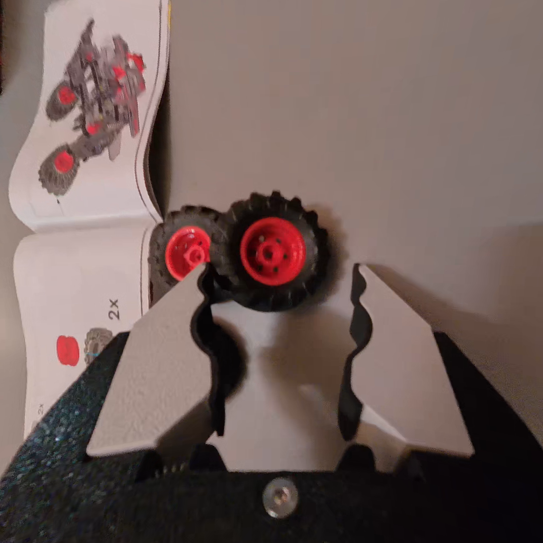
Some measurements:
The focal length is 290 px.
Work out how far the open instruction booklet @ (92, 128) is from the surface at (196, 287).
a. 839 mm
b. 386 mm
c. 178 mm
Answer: c
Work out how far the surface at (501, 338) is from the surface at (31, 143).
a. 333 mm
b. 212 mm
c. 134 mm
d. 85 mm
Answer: a
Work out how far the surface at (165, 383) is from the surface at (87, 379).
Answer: 21 mm
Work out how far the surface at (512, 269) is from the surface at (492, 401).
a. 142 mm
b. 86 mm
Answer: b
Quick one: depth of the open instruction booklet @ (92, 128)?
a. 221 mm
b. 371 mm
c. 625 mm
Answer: a
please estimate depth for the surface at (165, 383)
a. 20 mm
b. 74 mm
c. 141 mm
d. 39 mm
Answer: b
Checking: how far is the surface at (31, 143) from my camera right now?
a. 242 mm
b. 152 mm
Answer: a
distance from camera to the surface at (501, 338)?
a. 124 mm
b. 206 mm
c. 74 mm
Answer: a
